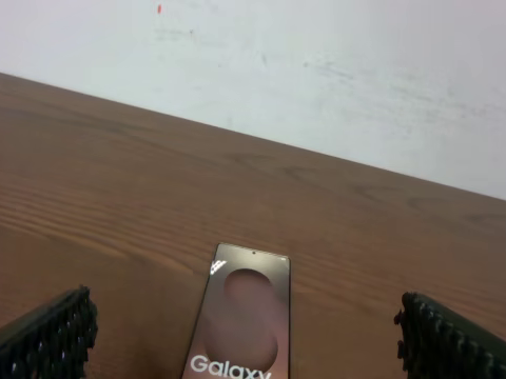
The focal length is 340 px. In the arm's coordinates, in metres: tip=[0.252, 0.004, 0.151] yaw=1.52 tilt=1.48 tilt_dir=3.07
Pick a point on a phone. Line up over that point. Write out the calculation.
Phone: pixel (238, 351)
Where the gripper would land: below the image
Offset right in the image ≈ 0.026 m
Offset up in the image ≈ 0.089 m
Image right, in the arm's axes = (cos(yaw), sin(yaw)) = (cos(1.52), sin(1.52)) = (0.051, 0.999)
Image up, in the arm's axes = (-sin(yaw), cos(yaw)) = (-0.999, 0.051)
Move = offset right × image right + offset up × image up = 0.026 × (0.051, 0.999) + 0.089 × (-0.999, 0.051) = (-0.088, 0.031) m
New position = tip + move = (0.252, 0.004) + (-0.088, 0.031) = (0.164, 0.035) m
Length of the move = √((-0.088)² + 0.031²) = 0.093 m
Lined up to begin with (within 0.02 m)? 0.093 ≥ 0.02, so no
